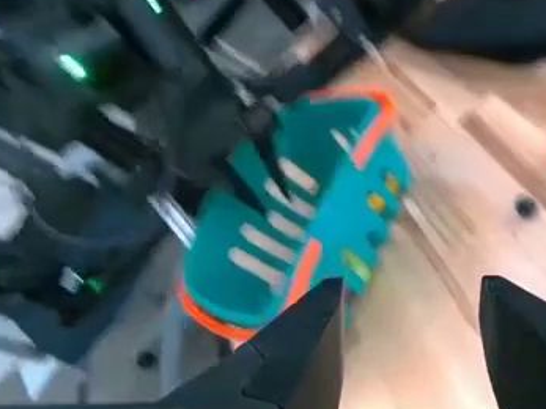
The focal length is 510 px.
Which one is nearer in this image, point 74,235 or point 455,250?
point 455,250

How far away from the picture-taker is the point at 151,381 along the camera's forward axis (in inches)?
84.50

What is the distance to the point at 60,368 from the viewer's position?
111.02 inches

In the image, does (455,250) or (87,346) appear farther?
(87,346)

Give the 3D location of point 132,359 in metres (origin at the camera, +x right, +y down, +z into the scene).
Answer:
(-0.590, 0.673, 2.342)

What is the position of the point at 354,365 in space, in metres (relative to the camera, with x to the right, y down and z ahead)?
(0.068, 0.133, 0.412)

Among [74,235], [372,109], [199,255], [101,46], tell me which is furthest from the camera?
[74,235]

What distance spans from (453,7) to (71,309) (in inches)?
26.19

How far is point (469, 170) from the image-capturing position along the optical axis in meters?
0.430

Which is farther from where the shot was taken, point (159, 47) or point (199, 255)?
point (199, 255)

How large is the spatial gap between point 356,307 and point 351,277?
1.45 inches

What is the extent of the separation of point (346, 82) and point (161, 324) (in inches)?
65.38

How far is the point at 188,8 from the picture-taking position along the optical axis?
1040 mm

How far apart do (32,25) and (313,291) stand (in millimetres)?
319

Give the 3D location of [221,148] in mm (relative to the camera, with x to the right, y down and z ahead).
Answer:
(-38, -43, 411)

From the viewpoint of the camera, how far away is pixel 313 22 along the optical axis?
2.604 ft

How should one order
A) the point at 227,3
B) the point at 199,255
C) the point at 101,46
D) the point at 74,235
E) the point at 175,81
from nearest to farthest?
the point at 101,46
the point at 175,81
the point at 199,255
the point at 227,3
the point at 74,235

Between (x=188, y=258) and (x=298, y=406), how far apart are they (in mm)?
432

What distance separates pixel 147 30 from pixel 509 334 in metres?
0.337

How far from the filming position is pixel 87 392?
249.2 centimetres

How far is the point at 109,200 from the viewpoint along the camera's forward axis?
183.7 cm

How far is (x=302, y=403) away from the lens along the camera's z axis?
0.068 metres

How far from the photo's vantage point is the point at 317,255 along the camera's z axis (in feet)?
1.239
